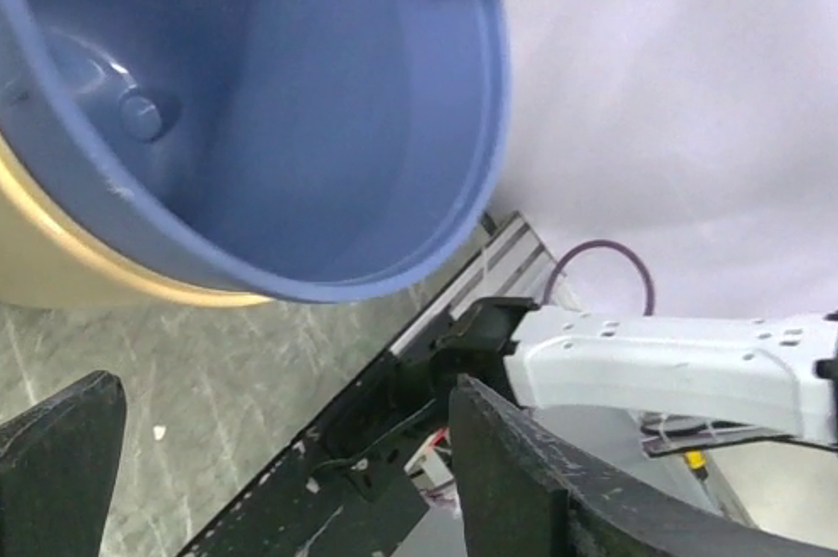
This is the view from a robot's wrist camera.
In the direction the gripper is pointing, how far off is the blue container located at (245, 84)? 29.2 cm
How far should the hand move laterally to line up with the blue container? left 3.8 cm
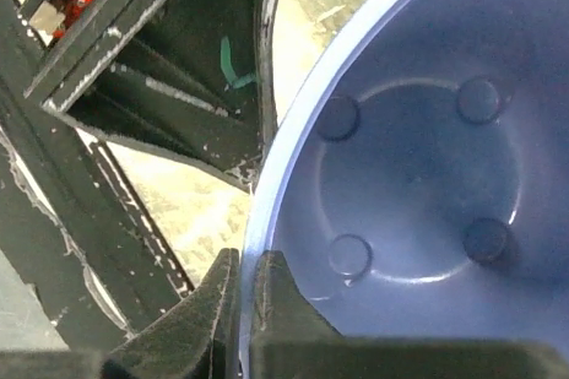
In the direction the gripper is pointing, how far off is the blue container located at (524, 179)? 6.9 cm
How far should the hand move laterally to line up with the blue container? right 11.1 cm
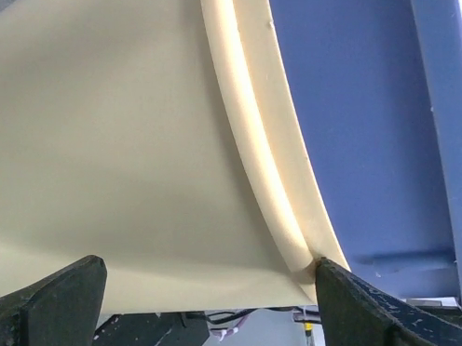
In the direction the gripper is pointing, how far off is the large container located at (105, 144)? 3.4 cm
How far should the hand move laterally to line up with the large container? left 3.8 cm
